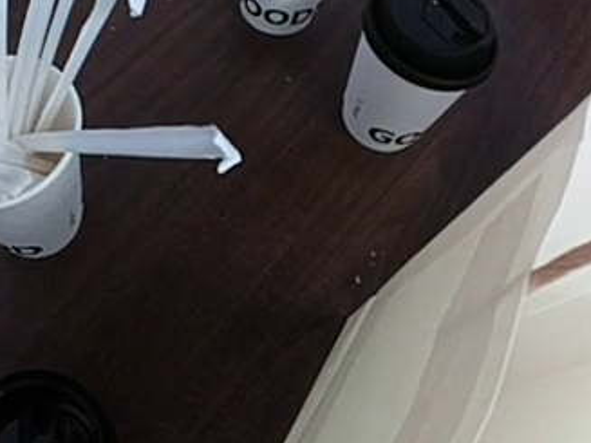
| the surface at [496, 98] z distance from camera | 490 mm |
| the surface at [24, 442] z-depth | 311 mm |
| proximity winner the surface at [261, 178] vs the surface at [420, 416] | the surface at [420, 416] |
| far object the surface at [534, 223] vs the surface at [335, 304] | the surface at [335, 304] |
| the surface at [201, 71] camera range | 444 mm |
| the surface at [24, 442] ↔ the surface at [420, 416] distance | 262 mm |
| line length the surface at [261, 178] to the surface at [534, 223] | 292 mm |
